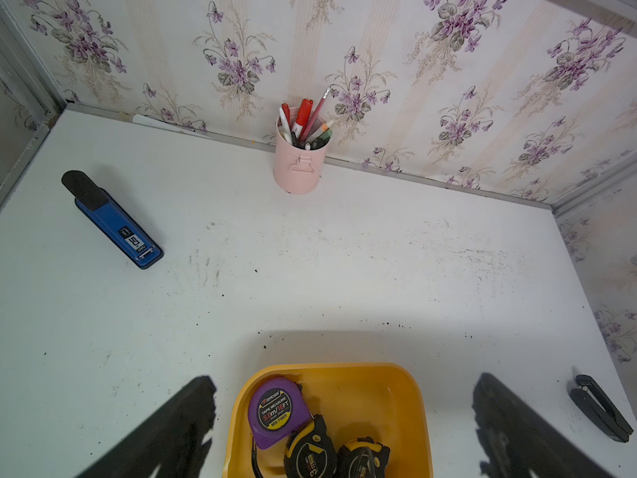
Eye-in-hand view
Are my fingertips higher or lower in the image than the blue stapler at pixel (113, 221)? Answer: In the image, the fingertips appear lower than the blue stapler at pixel (113, 221).
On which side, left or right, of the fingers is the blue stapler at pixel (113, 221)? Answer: Left.
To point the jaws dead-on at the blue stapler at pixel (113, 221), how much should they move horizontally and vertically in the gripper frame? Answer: Move the gripper 0.319 m to the left and 0.062 m down.
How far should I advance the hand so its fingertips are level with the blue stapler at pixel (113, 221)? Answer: 0.277 m or so.
